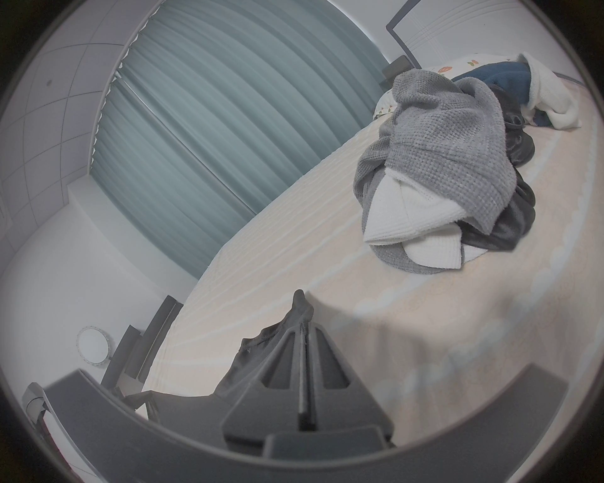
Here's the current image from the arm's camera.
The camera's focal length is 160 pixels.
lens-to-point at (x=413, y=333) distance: 103 mm
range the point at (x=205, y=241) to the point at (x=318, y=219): 1955 mm
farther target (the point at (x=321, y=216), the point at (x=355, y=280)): the point at (x=321, y=216)
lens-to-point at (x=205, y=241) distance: 1870 mm
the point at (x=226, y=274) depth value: 633 mm
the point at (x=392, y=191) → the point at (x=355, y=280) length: 106 mm
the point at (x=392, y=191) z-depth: 133 mm
